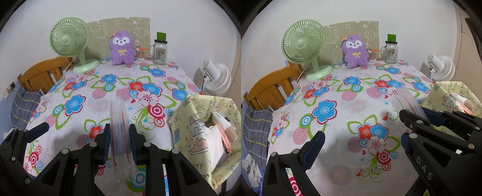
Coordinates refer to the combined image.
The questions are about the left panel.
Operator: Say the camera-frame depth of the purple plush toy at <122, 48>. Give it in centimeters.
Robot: 42.1 cm
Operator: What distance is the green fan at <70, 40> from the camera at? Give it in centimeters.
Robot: 30.2 cm
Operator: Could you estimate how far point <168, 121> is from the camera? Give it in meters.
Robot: 0.207 m
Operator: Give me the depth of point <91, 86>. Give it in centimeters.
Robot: 34.3 cm
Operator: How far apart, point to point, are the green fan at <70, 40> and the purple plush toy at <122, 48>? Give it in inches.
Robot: 10.3 in
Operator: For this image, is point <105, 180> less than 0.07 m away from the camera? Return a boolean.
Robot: False
